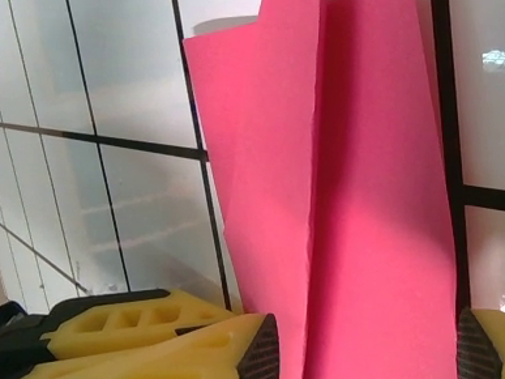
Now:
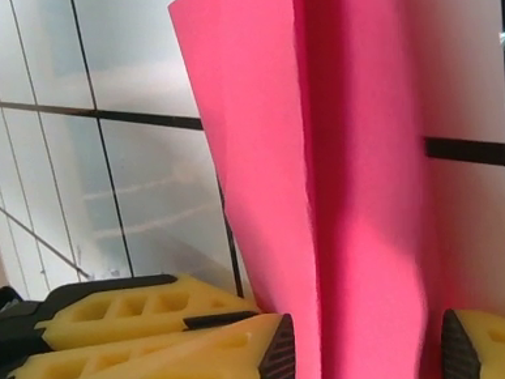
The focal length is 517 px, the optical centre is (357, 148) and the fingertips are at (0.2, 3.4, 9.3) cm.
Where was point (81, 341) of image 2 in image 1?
[82, 351]
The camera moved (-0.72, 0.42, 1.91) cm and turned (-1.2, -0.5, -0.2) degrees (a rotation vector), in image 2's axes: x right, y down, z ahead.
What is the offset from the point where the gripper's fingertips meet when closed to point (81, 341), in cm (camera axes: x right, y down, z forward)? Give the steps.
Same point in image 1: (82, 351)
Lens distortion: small
Corrected for the turn = (82, 351) rotated by (1.2, 0.5, 0.2) degrees = (89, 337)
Disparity in x = 89 - 81 = 8 px, too small to triangulate
Depth ≈ 14.3 cm
Right of the camera = (x - centre x) × depth / focal length = (81 - 357) × 14.3 / 517 = -7.6 cm
Down from the camera = (y - centre y) × depth / focal length = (341 - 148) × 14.3 / 517 = 5.3 cm
From the fingertips = (right, down, depth) - fingertips = (-7.6, 5.3, 14.3) - (0.2, 3.4, 9.3) = (-7.8, 1.9, 5.0) cm
Between the fingers? no
